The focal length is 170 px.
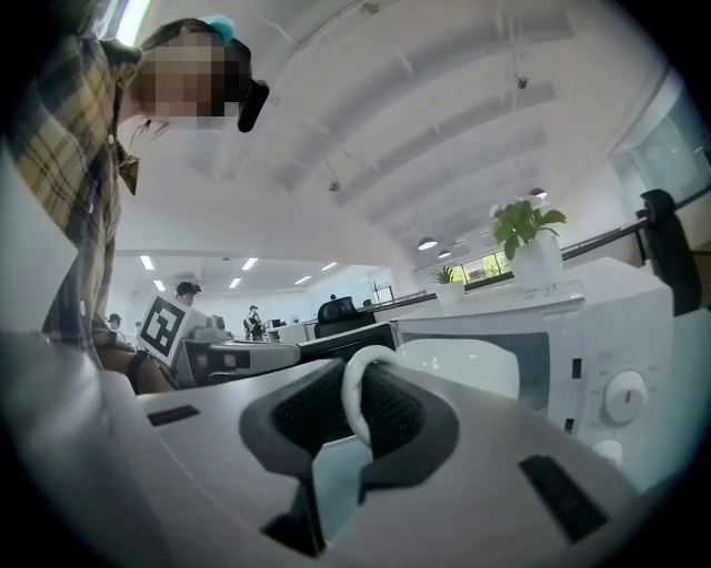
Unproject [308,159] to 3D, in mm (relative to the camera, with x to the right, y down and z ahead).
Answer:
(-781, -1977, 2321)

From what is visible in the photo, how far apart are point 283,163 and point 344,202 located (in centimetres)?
161.6

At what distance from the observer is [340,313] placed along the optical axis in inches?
48.46

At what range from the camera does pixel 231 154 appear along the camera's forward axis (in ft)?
5.450

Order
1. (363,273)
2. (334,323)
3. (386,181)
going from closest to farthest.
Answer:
(334,323) < (386,181) < (363,273)

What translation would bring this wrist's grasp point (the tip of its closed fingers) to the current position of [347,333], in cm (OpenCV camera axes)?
(-1.3, 6.2, 24.4)

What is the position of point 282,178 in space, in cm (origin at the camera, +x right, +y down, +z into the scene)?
(-130.5, -181.8, 255.9)

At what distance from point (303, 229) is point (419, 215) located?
329.4 cm

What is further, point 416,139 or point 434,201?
point 434,201

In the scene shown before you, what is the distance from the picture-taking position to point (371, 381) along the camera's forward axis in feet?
0.308

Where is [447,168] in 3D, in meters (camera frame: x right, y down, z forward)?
(2.038, -2.518, 3.058)

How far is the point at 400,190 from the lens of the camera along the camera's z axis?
3.698 metres

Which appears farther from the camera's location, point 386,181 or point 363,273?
point 363,273

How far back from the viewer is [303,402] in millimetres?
66

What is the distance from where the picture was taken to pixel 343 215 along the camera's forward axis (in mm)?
3916

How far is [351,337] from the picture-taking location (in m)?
0.341

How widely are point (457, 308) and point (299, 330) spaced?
1585 mm

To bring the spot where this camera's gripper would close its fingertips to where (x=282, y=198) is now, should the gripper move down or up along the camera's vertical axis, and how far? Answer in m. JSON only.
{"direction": "up", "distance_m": 1.581}

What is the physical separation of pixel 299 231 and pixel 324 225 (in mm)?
675

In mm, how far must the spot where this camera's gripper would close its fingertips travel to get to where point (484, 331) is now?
193

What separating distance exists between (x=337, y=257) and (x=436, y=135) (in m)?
3.182

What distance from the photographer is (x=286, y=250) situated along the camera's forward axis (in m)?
2.802

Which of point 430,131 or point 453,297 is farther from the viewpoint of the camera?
point 430,131

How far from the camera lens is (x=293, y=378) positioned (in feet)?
0.233

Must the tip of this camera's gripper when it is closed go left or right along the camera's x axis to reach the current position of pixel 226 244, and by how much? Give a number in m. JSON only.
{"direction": "left", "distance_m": 1.855}

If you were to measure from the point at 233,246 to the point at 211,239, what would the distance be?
13.28 inches

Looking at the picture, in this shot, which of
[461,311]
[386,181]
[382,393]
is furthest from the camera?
[386,181]
